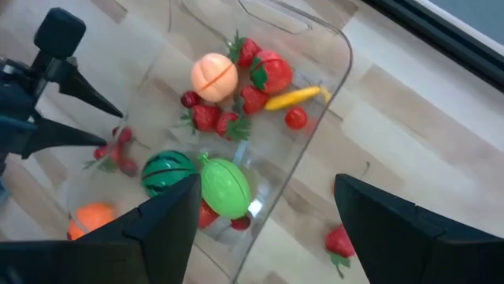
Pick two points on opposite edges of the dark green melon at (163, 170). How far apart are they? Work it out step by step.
True size ≈ 5.4 cm
Opposite edges: (142, 183), (187, 157)
Size in the image = sqrt((187 - 142)^2 + (183 - 157)^2) = 52 px
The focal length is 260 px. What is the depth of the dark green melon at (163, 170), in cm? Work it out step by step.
Depth = focal length * true size / size in the image = 260 * 5.4 / 52 = 27.0 cm
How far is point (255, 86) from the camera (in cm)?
29.1
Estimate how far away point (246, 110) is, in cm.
29.1
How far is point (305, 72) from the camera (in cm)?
31.2
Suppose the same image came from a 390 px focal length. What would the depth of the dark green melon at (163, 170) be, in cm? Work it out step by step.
Depth = focal length * true size / size in the image = 390 * 5.4 / 52 = 40.5 cm
